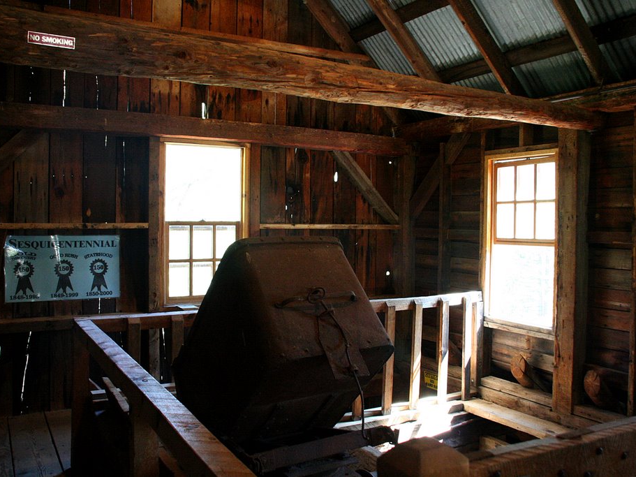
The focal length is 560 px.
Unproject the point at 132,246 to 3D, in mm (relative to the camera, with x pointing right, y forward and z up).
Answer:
(-1884, 5686, -78)

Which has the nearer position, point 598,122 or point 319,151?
point 598,122

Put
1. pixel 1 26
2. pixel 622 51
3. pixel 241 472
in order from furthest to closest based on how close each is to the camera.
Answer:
1. pixel 622 51
2. pixel 1 26
3. pixel 241 472

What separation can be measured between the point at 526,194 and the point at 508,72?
125 cm

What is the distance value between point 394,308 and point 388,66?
3466mm

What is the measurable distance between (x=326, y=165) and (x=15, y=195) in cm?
338

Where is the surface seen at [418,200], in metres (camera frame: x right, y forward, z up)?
(1.29, 7.20, 0.49)

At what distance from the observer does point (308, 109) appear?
6.67m

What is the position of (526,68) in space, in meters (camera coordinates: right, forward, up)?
(2.10, 5.65, 1.71)

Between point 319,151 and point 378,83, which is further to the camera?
point 319,151

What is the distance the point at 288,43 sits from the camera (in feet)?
21.4

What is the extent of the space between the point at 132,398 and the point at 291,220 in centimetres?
436

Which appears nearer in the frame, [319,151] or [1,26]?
[1,26]

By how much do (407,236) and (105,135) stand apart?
3824 millimetres

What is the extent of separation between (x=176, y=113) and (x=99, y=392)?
3.09 metres

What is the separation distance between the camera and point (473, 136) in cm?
650

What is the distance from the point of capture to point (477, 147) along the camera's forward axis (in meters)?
6.45

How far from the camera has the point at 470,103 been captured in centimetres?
442

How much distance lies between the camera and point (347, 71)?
12.1ft

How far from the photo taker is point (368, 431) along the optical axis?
284 cm

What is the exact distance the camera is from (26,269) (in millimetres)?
5191

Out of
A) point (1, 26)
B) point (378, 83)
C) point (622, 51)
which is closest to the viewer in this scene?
point (1, 26)

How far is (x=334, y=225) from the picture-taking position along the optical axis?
22.3ft
